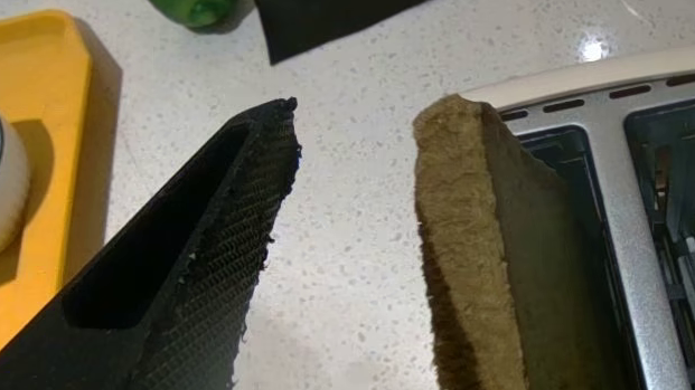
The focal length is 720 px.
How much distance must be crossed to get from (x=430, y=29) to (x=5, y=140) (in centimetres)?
25.9

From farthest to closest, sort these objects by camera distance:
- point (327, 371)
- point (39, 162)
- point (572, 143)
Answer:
point (39, 162), point (327, 371), point (572, 143)

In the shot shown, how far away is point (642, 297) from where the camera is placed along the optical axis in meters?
0.203

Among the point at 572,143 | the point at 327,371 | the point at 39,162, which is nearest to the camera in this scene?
the point at 572,143

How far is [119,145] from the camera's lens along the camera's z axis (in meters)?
0.522

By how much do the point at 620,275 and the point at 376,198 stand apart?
0.793ft

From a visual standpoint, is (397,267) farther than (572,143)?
Yes

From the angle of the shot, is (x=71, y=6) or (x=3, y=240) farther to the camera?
(x=71, y=6)

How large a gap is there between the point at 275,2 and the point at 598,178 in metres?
0.362

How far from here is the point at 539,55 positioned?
44.4 cm

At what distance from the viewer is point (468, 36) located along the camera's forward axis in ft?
1.541

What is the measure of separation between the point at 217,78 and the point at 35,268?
162mm

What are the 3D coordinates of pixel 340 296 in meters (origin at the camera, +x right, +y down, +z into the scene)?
(-0.002, 0.057, 0.420)

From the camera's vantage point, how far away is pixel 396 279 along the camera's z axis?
41.2 centimetres

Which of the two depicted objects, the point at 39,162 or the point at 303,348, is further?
the point at 39,162

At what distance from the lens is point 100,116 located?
1.761 feet

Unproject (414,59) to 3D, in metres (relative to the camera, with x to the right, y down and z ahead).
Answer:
(0.045, -0.089, 0.476)

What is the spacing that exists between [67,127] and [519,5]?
0.986 feet

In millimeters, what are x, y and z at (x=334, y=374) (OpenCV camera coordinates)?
(-5, 96, 401)

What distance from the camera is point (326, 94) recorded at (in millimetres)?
486

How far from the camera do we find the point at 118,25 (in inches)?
22.55

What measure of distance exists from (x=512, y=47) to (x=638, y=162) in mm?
241

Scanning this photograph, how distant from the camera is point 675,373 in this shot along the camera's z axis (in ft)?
0.626
